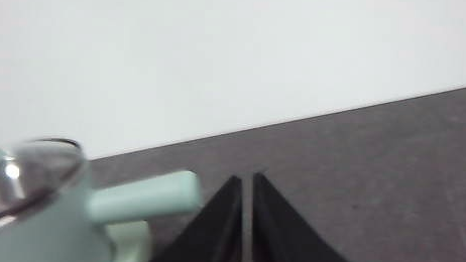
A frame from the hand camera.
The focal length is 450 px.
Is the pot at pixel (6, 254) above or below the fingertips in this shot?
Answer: below
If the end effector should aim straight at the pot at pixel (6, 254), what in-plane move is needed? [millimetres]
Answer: left 151 / down 135
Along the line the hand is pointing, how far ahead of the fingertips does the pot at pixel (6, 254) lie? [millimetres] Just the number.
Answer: 126
